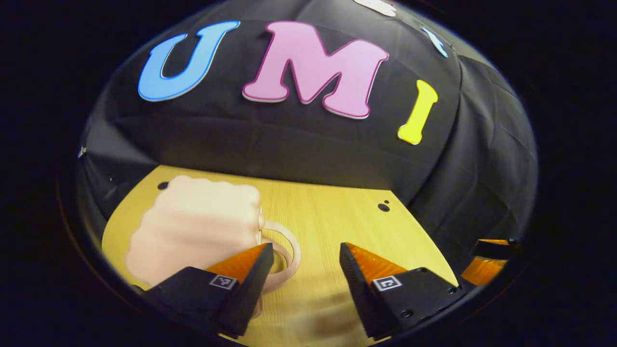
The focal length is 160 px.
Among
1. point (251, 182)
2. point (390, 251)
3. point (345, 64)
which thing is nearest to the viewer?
point (345, 64)

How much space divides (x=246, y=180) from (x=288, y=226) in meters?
0.260

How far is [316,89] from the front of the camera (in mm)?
344

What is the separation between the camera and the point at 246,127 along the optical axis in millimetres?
394

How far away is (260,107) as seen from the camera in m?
0.356

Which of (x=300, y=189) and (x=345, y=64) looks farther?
(x=300, y=189)

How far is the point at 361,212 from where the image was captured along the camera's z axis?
22.68 inches

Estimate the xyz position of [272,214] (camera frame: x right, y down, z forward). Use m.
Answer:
(-0.125, 0.136, 0.468)

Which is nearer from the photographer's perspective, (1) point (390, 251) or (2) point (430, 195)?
(1) point (390, 251)

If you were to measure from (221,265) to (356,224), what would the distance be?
51.1 cm

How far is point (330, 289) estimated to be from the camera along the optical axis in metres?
0.289

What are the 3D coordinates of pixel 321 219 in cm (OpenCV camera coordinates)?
(3.2, 16.3, 50.6)

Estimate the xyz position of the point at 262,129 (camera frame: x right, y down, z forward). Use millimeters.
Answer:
(-139, -150, 408)

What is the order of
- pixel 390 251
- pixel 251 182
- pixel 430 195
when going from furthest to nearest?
1. pixel 430 195
2. pixel 251 182
3. pixel 390 251

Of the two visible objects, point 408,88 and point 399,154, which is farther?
point 399,154

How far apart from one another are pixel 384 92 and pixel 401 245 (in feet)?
1.999

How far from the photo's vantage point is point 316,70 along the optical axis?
305mm

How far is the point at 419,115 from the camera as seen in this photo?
44.7 centimetres

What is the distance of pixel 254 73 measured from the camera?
28.1cm

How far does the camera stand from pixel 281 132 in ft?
1.394

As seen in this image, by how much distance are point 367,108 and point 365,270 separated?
1.508 ft

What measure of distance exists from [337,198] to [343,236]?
186mm

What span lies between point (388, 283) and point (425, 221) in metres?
0.945
